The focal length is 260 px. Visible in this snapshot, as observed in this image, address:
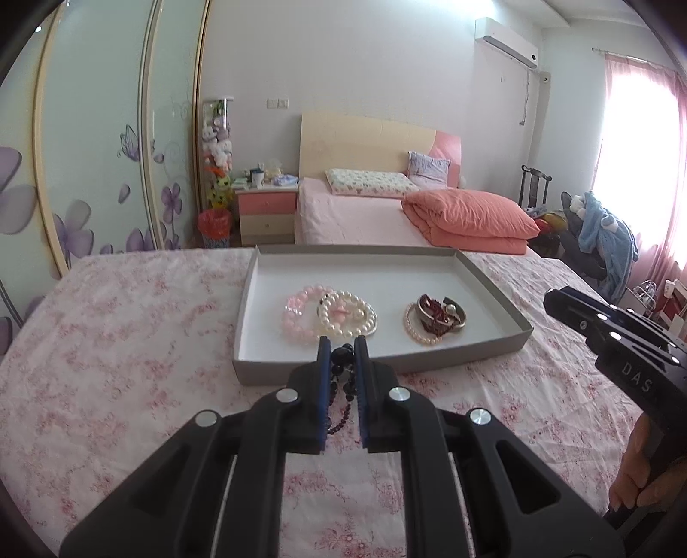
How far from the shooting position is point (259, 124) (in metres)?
1.778

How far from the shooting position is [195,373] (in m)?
0.208

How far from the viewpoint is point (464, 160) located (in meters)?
2.248

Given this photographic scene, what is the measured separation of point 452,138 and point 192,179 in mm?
2305

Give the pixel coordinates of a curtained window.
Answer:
(636, 163)

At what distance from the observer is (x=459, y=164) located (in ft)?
7.040

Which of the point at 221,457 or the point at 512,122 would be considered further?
the point at 512,122

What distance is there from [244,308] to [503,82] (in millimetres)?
3160

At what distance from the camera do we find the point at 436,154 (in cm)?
207.7

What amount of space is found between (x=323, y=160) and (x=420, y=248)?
6.034 feet

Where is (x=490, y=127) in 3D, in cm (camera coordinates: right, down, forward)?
(152.9, -157.8, 207.6)

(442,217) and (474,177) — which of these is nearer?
(442,217)

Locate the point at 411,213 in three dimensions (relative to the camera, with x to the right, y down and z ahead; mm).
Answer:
(409, -394, 1488)

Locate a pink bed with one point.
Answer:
(361, 219)

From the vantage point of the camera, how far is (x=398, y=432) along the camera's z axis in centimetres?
6.6

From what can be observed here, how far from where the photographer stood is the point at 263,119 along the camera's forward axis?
5.774ft

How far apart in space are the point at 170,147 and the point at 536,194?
318.7 cm

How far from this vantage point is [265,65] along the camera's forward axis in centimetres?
149.7
